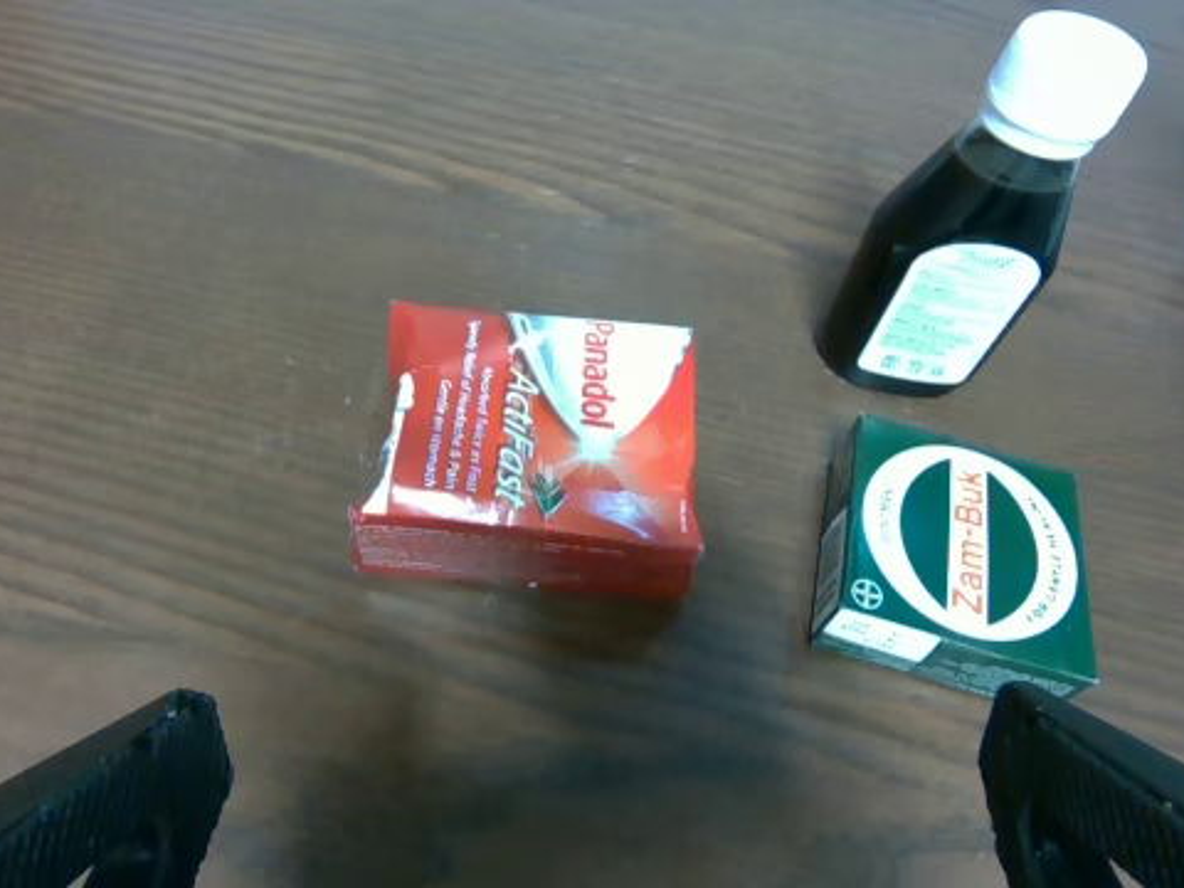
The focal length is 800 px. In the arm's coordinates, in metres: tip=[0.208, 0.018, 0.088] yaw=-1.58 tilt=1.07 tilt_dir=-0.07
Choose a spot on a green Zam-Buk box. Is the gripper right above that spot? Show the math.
Green Zam-Buk box: at (950, 568)
Spot straight below the gripper: (530, 856)
Offset right in the picture ≈ 0.099 m
Offset up in the picture ≈ 0.063 m
Picture right, in the arm's axes = (cos(yaw), sin(yaw)) = (cos(-1.58), sin(-1.58)) = (-0.009, -1.000)
Picture up, in the arm's axes = (-sin(yaw), cos(yaw)) = (1.000, -0.009)
Move = offset right × picture right + offset up × picture up = 0.099 × (-0.009, -1.000) + 0.063 × (1.000, -0.009) = (0.062, -0.100) m
New position = tip + move = (0.208, 0.018) + (0.062, -0.100) = (0.270, -0.082) m
Length of the move = √(0.062² + (-0.100)²) = 0.118 m
Lined up (within 0.02 m)? 0.118 ≥ 0.02, so no
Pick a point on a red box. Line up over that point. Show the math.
Red box: at (534, 494)
Spot straight below the gripper: (530, 856)
Offset right in the picture ≈ -0.005 m
Offset up in the picture ≈ 0.074 m
Picture right, in the arm's axes = (cos(yaw), sin(yaw)) = (cos(-1.58), sin(-1.58)) = (-0.009, -1.000)
Picture up, in the arm's axes = (-sin(yaw), cos(yaw)) = (1.000, -0.009)
Move = offset right × picture right + offset up × picture up = -0.005 × (-0.009, -1.000) + 0.074 × (1.000, -0.009) = (0.074, 0.004) m
New position = tip + move = (0.208, 0.018) + (0.074, 0.004) = (0.282, 0.022) m
Length of the move = √(0.074² + 0.004²) = 0.074 m
Lined up before the move (within 0.02 m)? 0.074 ≥ 0.02, so no
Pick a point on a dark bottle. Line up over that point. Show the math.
Dark bottle: at (960, 245)
Spot straight below the gripper: (530, 856)
Offset right in the picture ≈ 0.103 m
Offset up in the picture ≈ 0.138 m
Picture right, in the arm's axes = (cos(yaw), sin(yaw)) = (cos(-1.58), sin(-1.58)) = (-0.009, -1.000)
Picture up, in the arm's axes = (-sin(yaw), cos(yaw)) = (1.000, -0.009)
Move = offset right × picture right + offset up × picture up = 0.103 × (-0.009, -1.000) + 0.138 × (1.000, -0.009) = (0.137, -0.104) m
New position = tip + move = (0.208, 0.018) + (0.137, -0.104) = (0.345, -0.086) m
Length of the move = √(0.137² + (-0.104)²) = 0.172 m
Lined up before the move (within 0.02 m)? 0.172 ≥ 0.02, so no
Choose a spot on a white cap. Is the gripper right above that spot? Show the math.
White cap: at (1069, 70)
Spot straight below the gripper: (530, 856)
Offset right in the picture ≈ 0.108 m
Offset up in the picture ≈ 0.146 m
Picture right, in the arm's axes = (cos(yaw), sin(yaw)) = (cos(-1.58), sin(-1.58)) = (-0.009, -1.000)
Picture up, in the arm's axes = (-sin(yaw), cos(yaw)) = (1.000, -0.009)
Move = offset right × picture right + offset up × picture up = 0.108 × (-0.009, -1.000) + 0.146 × (1.000, -0.009) = (0.145, -0.109) m
New position = tip + move = (0.208, 0.018) + (0.145, -0.109) = (0.353, -0.091) m
Length of the move = √(0.145² + (-0.109)²) = 0.181 m
Lined up (within 0.02 m)? 0.181 ≥ 0.02, so no
